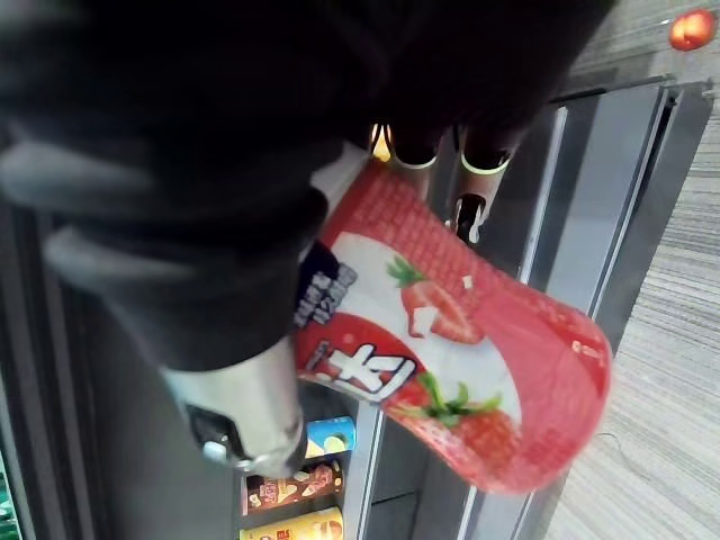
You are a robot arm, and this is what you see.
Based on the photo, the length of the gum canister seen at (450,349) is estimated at 8.0 cm.
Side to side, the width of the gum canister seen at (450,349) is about 5.1 cm.
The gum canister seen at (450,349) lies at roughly 8.6 cm from the camera.
